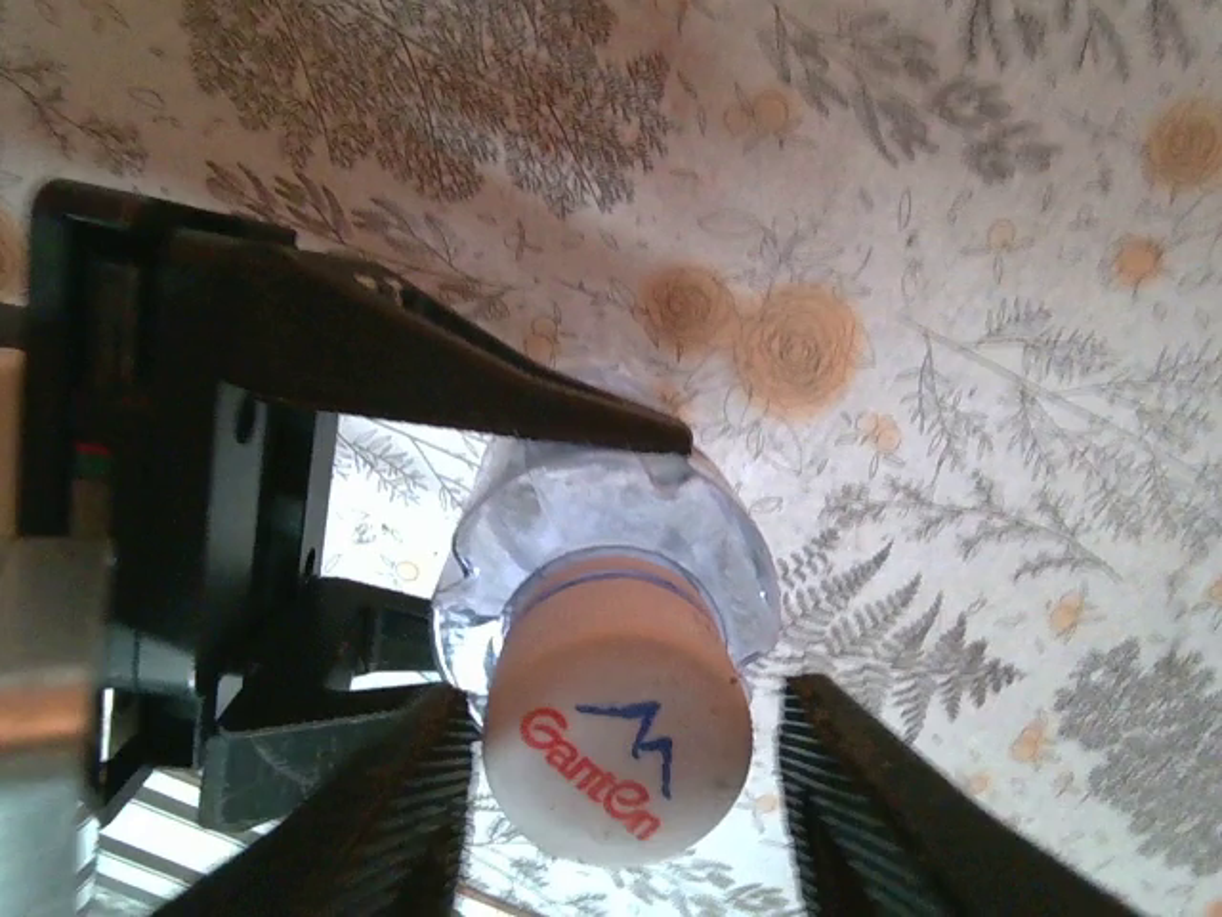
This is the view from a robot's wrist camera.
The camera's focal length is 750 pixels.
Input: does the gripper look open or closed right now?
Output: open, fingers spread apart
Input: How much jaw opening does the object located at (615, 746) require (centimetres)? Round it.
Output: 3 centimeters
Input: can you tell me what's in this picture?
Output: a pale rounded object with red lettering and a blue mark sits by a clear plastic piece and a black device, with dark ridged gripper fingers near it, over a surface with a plant and flower pattern.
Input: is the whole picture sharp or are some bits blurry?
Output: the patterned surface is fairly clear, but the closest parts along the bottom and left edges are blurry.
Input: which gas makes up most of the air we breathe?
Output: nitrogen
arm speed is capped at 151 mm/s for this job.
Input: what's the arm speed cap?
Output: 151 mm/s
